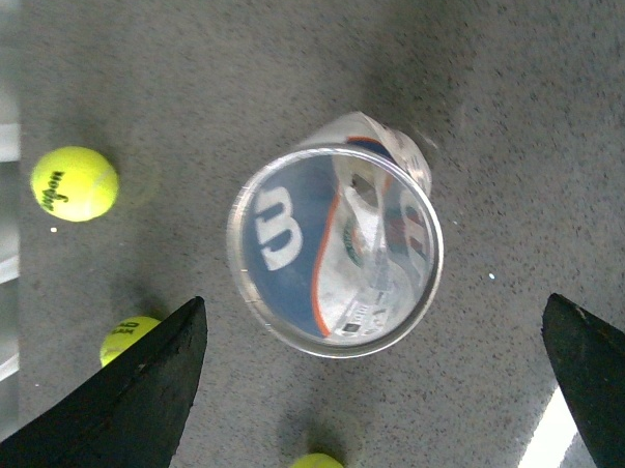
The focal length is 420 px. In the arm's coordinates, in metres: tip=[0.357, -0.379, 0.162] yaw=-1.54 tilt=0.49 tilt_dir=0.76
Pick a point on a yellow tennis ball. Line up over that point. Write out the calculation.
Yellow tennis ball: pixel (75, 180)
Going straight down, the gripper lands at: (441, 207)
Gap right in the picture ≈ -0.319 m
Gap up in the picture ≈ 0.010 m
Picture right, in the arm's axes = (cos(yaw), sin(yaw)) = (cos(-1.54), sin(-1.54)) = (0.031, -1.000)
Picture up, in the arm's axes = (-sin(yaw), cos(yaw)) = (1.000, 0.031)
Move = gap right * picture right + gap up * picture up = -0.319 * (0.031, -1.000) + 0.010 * (1.000, 0.031) = (0.000, 0.319) m
New position = tip + move = (0.357, -0.379) + (0.000, 0.319) = (0.357, -0.060) m
Length of the move = sqrt(0.000^2 + 0.319^2) = 0.319 m
Lined up before the move (within 0.02 m)? 0.319 >= 0.02, so no
